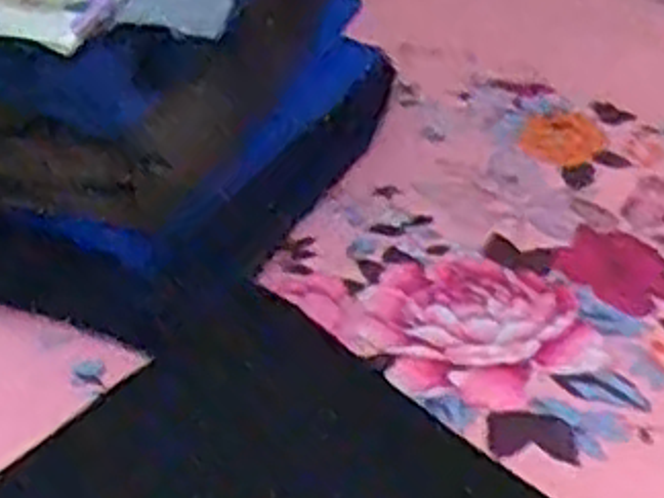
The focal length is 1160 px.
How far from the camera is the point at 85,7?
1.869 feet

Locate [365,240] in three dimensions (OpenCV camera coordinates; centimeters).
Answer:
(2.0, -0.5, 70.0)

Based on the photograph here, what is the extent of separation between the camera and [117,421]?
0.551 m

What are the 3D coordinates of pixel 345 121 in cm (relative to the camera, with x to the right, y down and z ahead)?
(0.8, -8.6, 78.8)

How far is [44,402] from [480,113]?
38.8cm

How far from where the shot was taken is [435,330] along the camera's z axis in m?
0.643

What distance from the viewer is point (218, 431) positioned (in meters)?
0.555

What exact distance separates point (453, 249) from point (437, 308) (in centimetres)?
6.0

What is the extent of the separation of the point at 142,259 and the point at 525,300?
0.758ft

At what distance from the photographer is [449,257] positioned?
698 millimetres

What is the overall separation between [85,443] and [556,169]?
0.385 metres

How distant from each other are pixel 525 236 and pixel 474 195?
55 millimetres

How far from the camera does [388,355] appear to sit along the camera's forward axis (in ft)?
2.054

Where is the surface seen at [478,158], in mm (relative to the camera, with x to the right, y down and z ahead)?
(98, -61, 794)

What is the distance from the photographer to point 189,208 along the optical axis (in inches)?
27.72

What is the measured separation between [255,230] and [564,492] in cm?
27.7

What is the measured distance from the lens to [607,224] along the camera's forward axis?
0.736 m

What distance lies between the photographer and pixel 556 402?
2.008 feet
